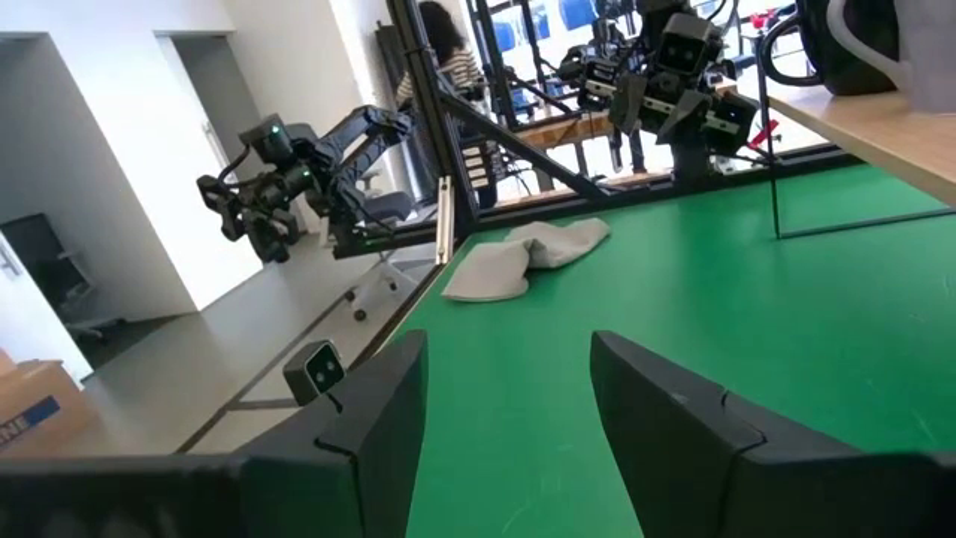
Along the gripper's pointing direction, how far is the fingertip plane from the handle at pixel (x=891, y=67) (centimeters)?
20.8
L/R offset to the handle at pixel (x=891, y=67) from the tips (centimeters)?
23.0 right
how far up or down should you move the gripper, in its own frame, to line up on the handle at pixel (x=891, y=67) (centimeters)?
6.8 up
